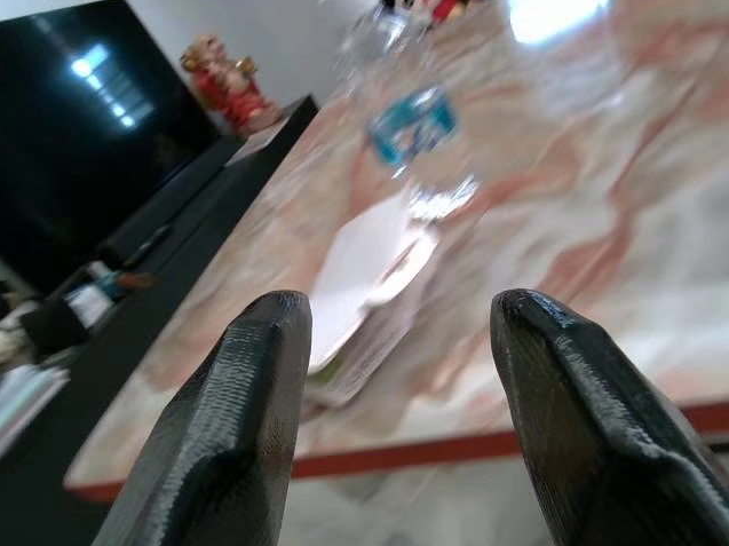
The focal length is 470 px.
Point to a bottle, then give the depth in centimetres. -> [411, 131], 27 cm
